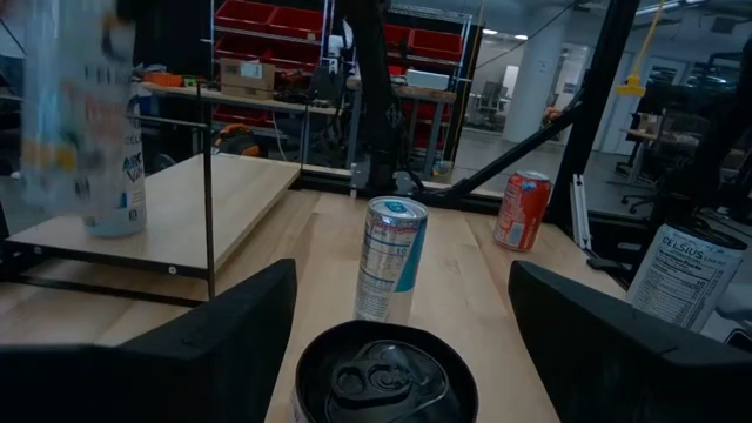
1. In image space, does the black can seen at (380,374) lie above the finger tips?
no
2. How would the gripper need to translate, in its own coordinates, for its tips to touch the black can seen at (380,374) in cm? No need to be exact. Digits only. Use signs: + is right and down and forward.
(-1, 3, 0)
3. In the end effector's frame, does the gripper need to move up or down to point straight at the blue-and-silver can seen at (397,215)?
down
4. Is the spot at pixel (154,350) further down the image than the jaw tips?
yes
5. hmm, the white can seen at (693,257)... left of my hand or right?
right
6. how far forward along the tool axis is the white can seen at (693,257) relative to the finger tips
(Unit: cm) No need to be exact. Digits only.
17
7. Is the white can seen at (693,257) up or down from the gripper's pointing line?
down
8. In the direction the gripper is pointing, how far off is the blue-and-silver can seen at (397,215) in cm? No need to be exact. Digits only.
19
